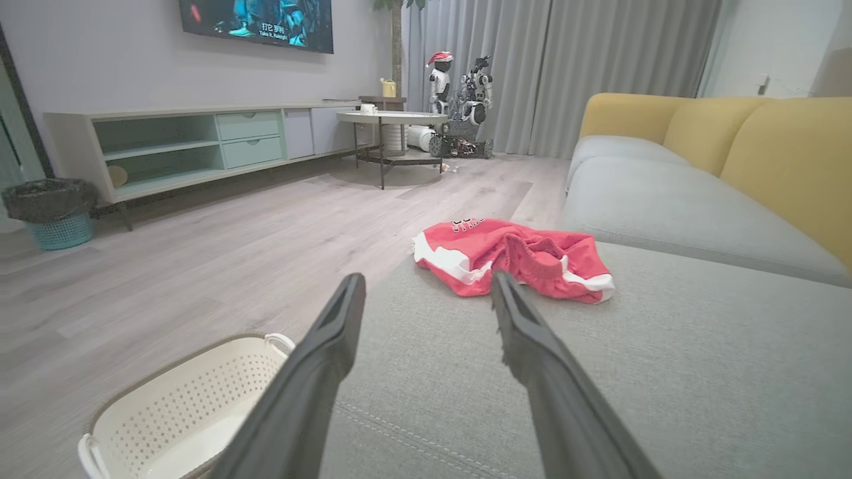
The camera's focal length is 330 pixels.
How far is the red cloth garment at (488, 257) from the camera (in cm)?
44.5
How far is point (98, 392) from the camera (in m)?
0.68
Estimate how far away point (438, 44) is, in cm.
363.7
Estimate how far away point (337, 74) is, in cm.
278.6
